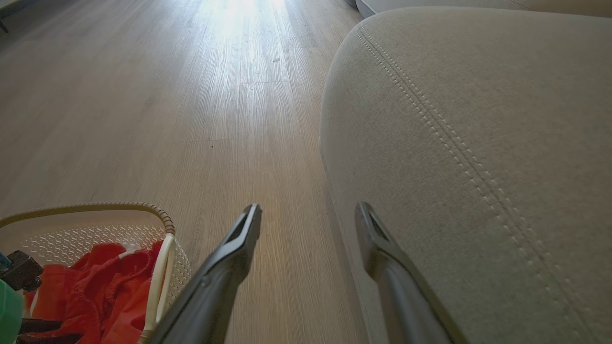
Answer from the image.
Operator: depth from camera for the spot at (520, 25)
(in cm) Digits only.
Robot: 23.5
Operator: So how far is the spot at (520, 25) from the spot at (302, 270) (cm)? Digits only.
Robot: 44.5
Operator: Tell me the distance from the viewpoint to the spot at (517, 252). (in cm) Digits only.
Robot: 11.9
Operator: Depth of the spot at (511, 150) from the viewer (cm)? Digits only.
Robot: 14.3
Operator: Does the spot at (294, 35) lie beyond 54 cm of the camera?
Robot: yes
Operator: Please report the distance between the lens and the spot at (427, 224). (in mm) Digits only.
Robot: 170
